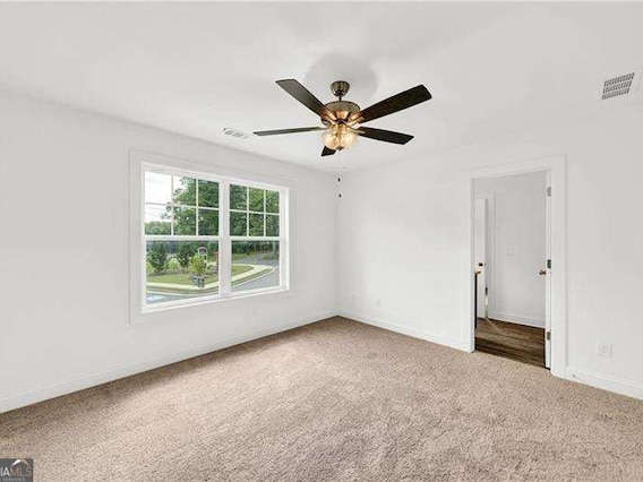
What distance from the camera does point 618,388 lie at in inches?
97.3

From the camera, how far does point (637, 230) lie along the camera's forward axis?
241cm

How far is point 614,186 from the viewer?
252 cm

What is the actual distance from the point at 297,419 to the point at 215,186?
2744 millimetres

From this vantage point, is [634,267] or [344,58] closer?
[344,58]

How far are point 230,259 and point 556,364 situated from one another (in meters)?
3.73

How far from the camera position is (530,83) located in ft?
6.90

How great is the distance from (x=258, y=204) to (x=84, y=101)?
2.11 metres

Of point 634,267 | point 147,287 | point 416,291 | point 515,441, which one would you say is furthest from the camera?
point 416,291

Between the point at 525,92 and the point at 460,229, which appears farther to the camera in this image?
the point at 460,229

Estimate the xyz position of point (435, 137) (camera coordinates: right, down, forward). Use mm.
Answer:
(1270, -1154, 3213)

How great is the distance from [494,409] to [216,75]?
3268mm

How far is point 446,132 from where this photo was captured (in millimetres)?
3080

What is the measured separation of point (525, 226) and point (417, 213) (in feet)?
6.32

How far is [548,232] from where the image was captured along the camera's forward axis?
2942 mm

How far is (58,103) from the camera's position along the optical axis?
8.21ft

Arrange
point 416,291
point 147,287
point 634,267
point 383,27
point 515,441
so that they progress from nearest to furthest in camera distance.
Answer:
point 383,27 → point 515,441 → point 634,267 → point 147,287 → point 416,291

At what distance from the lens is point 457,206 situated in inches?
141

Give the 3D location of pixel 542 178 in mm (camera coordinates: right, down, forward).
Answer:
(3294, -933, 4268)

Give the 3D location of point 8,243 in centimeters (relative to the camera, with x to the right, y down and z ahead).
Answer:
(-245, 2, 230)

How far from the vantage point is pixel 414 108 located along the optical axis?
251 cm

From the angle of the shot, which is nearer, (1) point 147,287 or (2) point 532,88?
(2) point 532,88

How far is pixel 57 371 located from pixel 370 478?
2.68 m
